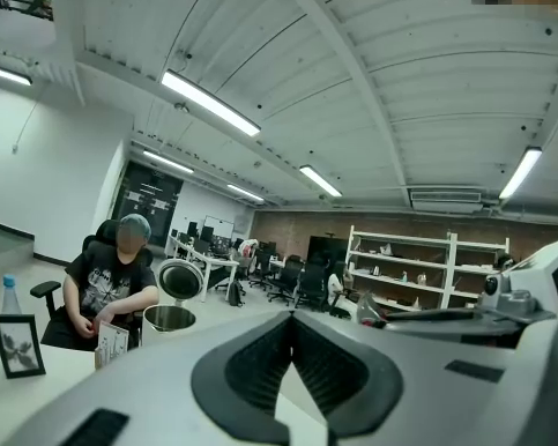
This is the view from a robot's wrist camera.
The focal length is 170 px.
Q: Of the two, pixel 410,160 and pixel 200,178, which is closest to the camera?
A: pixel 410,160
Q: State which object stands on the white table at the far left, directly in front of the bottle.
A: A black-framed picture stands on the table in front of the bottle.
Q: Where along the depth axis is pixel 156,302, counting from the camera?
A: 0.81 metres
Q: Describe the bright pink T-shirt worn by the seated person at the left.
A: The seated person's T-shirt is not pink; it is black with a pale graphic on the front.
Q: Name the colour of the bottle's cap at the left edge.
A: Blue
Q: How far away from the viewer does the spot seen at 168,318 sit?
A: 0.39 metres
